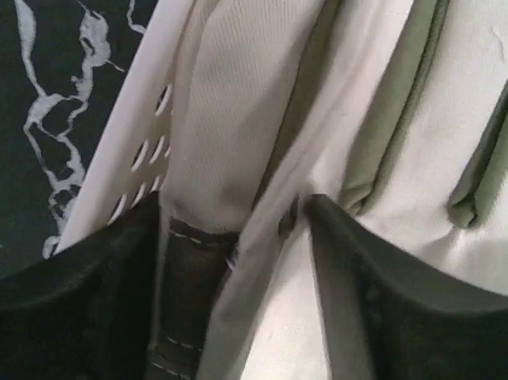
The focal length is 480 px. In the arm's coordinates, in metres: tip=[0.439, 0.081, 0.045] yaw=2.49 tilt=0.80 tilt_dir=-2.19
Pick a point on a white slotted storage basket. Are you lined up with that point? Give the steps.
White slotted storage basket: pixel (127, 170)
Where the gripper would land, going straight down: (238, 204)
Gap right in the image: about -0.024 m
Gap up in the image: about 0.015 m
Image right, in the arm's axes = (cos(yaw), sin(yaw)) = (cos(2.49), sin(2.49)) = (-0.795, 0.606)
Image up, in the arm's axes = (-sin(yaw), cos(yaw)) = (-0.606, -0.795)
Move = gap right * image right + gap up * image up = -0.024 * (-0.795, 0.606) + 0.015 * (-0.606, -0.795) = (0.010, -0.026) m
Target = tip + move = (0.439, 0.081) + (0.010, -0.026) = (0.449, 0.055) m
Distance to move = sqrt(0.010^2 + (-0.026)^2) = 0.028 m
Lined up (within 0.02 m)? 0.028 >= 0.02, so no
